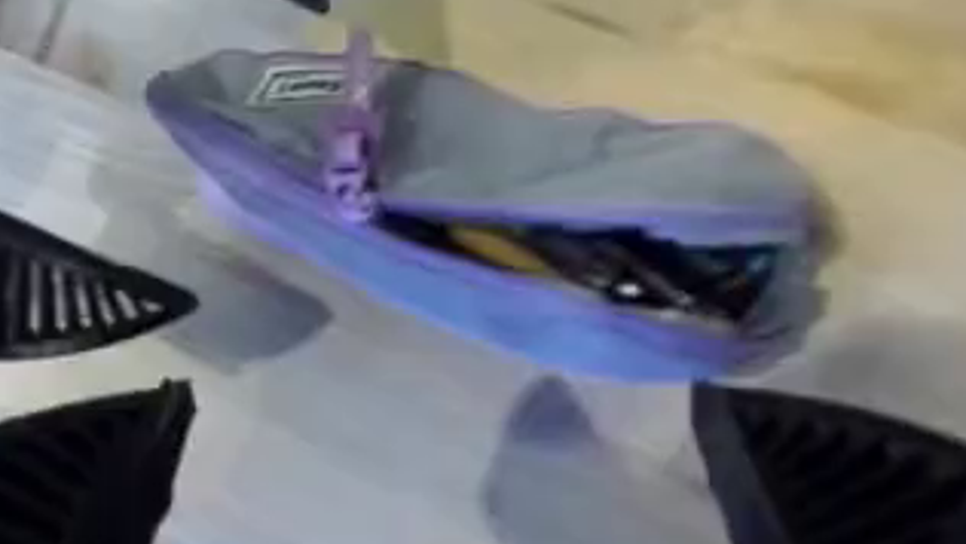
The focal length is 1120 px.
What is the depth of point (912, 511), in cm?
13.9
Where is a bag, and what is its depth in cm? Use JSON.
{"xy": [594, 236], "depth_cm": 31.4}
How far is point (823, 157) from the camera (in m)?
0.37
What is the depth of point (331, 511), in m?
0.42
